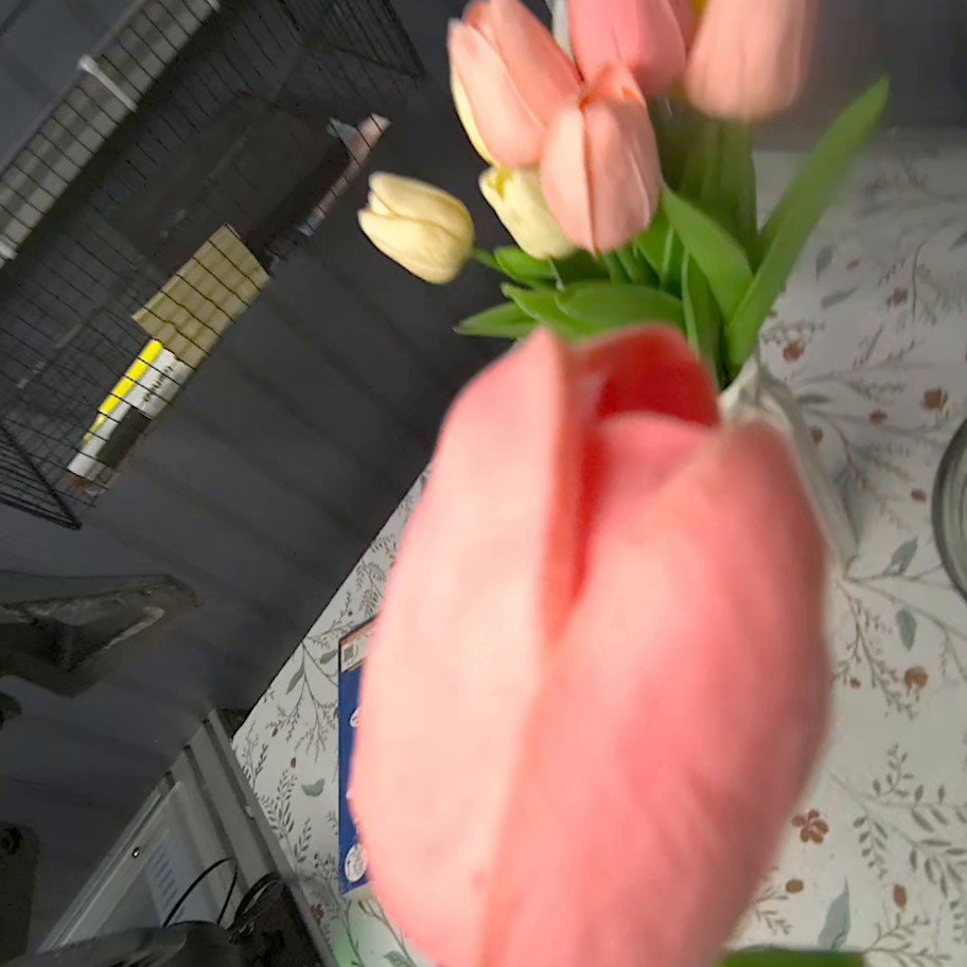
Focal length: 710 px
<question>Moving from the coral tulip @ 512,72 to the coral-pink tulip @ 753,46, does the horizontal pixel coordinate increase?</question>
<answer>yes</answer>
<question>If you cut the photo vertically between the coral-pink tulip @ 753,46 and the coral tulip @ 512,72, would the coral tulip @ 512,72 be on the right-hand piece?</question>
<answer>no</answer>
